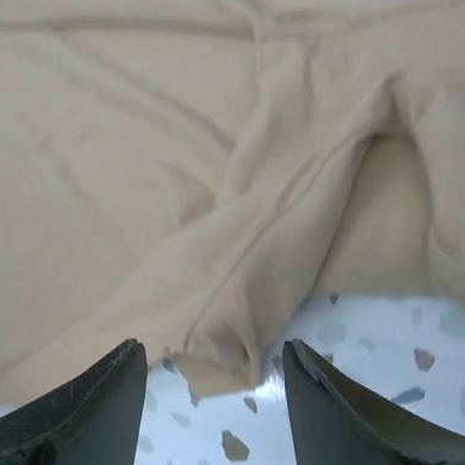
Does the cloth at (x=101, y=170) lie on the left-hand or right-hand side of the gripper? Answer: Left
Given the gripper's current pointing direction, how far ahead of the fingertips is the cloth? No need to be exact. Don't use digits. Answer: Seventeen centimetres
